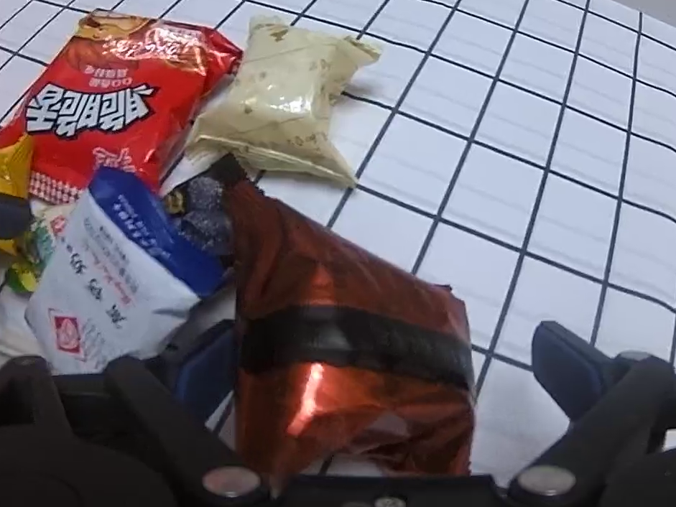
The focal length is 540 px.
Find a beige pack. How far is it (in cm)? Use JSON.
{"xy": [281, 103], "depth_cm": 20.0}
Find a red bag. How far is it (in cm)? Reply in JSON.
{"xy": [116, 103], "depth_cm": 20.9}
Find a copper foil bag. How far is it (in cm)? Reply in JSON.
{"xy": [346, 325], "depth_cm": 12.1}
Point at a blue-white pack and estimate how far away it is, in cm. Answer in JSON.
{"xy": [116, 275], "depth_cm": 15.0}
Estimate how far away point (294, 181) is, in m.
0.227
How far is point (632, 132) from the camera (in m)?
0.265
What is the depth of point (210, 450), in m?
0.062
